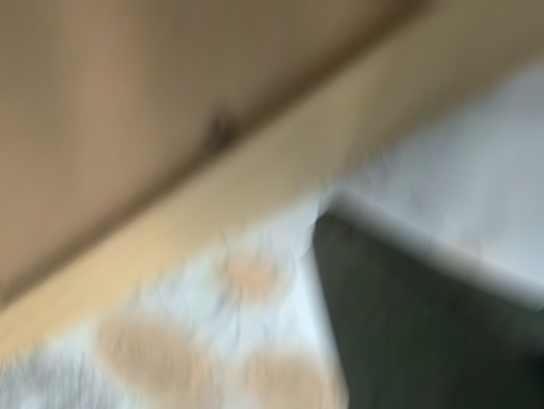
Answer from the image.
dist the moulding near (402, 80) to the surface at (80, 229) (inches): 4
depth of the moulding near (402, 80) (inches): 6
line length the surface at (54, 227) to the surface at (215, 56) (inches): 3
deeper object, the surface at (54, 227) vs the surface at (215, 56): surface at (54, 227)
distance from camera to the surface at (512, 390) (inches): 3
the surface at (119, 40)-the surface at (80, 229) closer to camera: surface at (119, 40)
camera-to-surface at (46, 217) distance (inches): 8
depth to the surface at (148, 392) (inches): 9
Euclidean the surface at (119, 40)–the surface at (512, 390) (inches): 4
